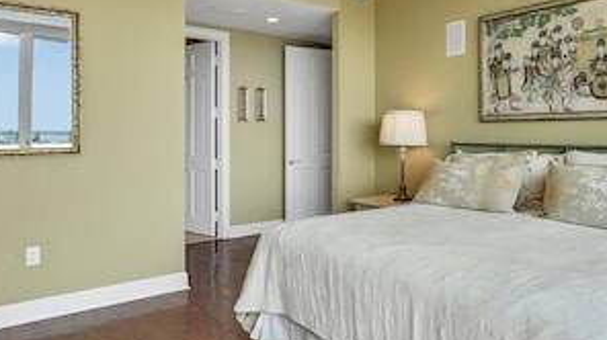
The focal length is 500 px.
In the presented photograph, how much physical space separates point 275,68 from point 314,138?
3.21 feet

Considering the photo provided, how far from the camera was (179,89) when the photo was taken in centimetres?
385

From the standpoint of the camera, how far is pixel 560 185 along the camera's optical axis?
2.82m

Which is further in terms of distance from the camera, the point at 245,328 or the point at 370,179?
the point at 370,179

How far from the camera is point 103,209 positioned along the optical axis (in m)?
3.61

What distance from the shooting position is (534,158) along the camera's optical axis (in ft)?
10.9

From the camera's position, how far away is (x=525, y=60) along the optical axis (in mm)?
3580

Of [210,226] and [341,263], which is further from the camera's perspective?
[210,226]

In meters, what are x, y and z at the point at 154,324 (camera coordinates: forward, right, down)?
(3.28, -0.90, 0.95)

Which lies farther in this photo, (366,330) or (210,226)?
(210,226)

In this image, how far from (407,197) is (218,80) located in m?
2.52

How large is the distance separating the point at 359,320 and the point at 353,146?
299cm

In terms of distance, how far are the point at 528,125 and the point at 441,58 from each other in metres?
1.05

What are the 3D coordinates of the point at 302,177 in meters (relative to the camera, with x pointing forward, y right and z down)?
(6.11, 0.02, 0.06)

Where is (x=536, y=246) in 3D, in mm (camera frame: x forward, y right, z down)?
(2214, 1070, 344)

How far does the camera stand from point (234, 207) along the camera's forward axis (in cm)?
588

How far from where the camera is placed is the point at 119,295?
12.1 feet

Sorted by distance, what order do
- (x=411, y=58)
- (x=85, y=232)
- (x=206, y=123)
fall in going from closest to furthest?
(x=85, y=232)
(x=411, y=58)
(x=206, y=123)

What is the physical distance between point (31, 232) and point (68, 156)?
1.70 feet

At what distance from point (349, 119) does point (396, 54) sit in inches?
31.4

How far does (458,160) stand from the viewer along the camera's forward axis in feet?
11.5

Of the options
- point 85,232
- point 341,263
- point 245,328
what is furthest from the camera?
point 85,232

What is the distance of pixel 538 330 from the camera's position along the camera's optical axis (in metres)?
1.50
